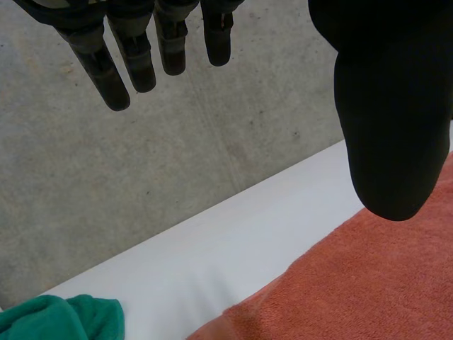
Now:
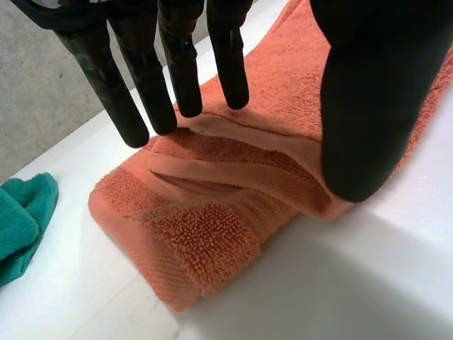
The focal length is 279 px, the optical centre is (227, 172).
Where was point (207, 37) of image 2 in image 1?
[279, 174]
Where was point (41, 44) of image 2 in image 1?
[141, 167]
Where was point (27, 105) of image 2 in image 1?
[113, 213]
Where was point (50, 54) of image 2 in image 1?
[145, 175]
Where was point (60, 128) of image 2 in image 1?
[133, 237]
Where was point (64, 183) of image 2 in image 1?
[132, 321]
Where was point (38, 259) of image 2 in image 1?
out of view
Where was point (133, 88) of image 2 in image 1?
[204, 210]
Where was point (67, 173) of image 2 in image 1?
[135, 307]
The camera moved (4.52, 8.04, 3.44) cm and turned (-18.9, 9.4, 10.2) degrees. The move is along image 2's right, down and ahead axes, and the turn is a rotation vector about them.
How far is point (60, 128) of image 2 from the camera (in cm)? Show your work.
Same point in image 1: (133, 237)
Lens distortion: small
With the camera's turn undone = (133, 237) rotated by (18.9, -9.4, -10.2) degrees = (88, 166)
Disparity in y = 166 − 128 = 38 px
Pixels from centre = 166 − 172 = -6 px
Depth = (focal length × move down − pixels from centre × move ahead) / disparity = (279 × 8.04 − (-6) × 3.44) / 38 = (2243.16 − (-20.64)) / 38 = 2263.8 / 38 = 59.6 cm
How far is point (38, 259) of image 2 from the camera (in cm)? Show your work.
Same point in image 1: out of view, so can't triangulate
Depth by eye ≈ 23.3 cm
